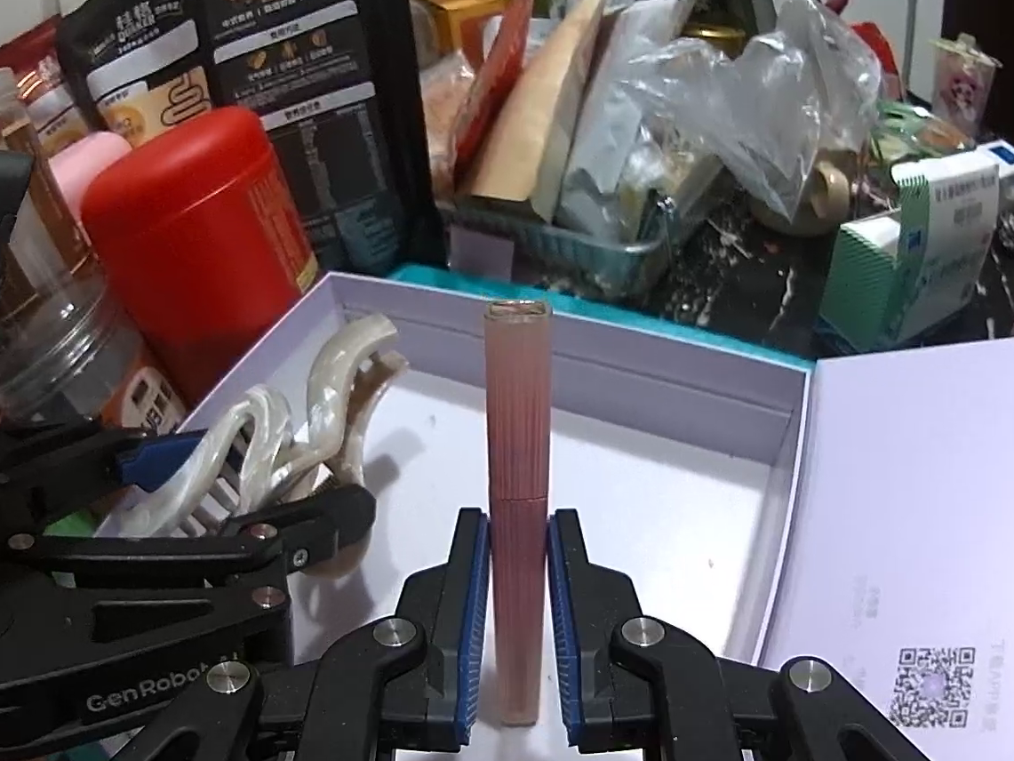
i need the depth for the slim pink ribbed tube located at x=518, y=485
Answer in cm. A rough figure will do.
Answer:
11cm
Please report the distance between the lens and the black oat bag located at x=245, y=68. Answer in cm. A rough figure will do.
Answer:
24cm
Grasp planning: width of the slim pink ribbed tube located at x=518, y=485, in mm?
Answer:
12mm
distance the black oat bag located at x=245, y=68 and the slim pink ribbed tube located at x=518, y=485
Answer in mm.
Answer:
276mm
